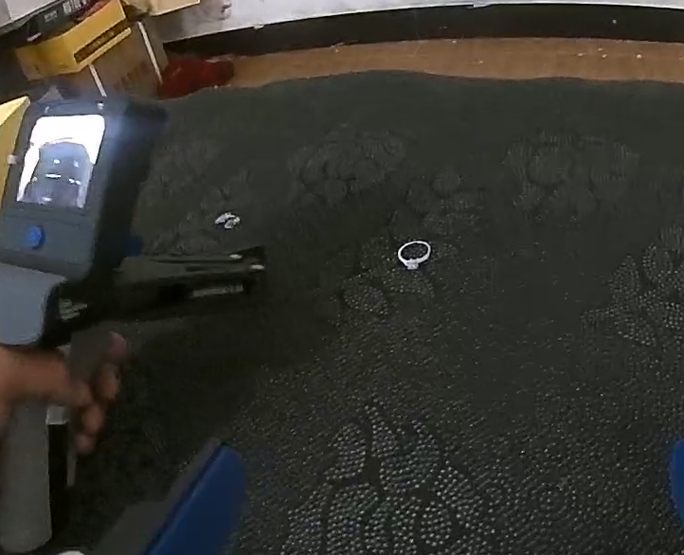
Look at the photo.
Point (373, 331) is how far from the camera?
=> Estimated at 30.5 centimetres.
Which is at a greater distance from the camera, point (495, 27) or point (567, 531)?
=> Point (495, 27).
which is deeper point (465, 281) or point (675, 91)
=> I think point (675, 91).
